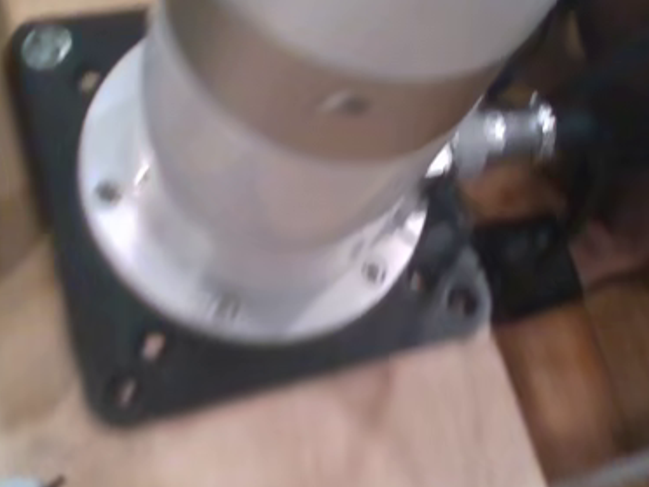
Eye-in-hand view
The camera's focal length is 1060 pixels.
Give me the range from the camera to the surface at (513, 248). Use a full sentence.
The range from the camera to the surface at (513, 248) is 40.4 cm.
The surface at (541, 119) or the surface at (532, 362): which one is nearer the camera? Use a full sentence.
Of the surface at (541, 119) and the surface at (532, 362), the shallower in depth is the surface at (541, 119).
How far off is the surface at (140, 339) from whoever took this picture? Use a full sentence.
The surface at (140, 339) sits 34.6 cm from the camera.
